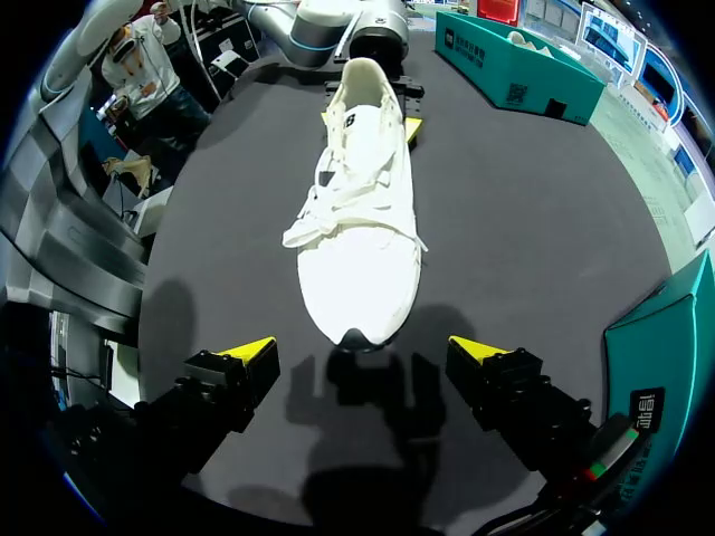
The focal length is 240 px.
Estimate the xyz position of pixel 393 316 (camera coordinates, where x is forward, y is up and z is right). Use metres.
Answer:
(0.147, -0.038, 0.020)

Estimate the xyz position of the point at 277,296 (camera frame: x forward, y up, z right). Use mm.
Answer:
(223, -40, -84)

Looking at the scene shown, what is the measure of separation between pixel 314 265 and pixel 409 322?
0.099 metres

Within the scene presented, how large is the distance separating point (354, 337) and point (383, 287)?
0.121ft

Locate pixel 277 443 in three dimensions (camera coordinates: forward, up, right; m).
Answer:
(0.161, -0.177, -0.080)

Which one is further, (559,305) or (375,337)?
(559,305)

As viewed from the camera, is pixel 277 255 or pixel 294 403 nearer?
pixel 294 403

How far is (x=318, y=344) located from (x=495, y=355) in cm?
15.7

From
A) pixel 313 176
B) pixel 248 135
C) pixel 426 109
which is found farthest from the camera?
pixel 248 135

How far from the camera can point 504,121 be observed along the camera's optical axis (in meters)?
0.304

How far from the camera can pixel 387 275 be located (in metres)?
0.148

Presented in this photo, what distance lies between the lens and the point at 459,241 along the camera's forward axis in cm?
22.5

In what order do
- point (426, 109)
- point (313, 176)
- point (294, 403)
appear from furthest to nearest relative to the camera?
1. point (426, 109)
2. point (313, 176)
3. point (294, 403)

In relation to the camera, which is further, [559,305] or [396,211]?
[559,305]

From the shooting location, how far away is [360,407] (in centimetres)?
17.3

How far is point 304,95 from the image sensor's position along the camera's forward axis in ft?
1.281

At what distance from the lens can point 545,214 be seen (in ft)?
0.739

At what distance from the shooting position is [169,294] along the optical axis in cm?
23.7

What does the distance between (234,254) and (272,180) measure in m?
0.112

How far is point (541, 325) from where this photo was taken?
17.8cm

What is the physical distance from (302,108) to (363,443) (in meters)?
0.494

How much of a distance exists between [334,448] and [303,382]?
7.0 cm

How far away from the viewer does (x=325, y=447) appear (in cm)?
15.8
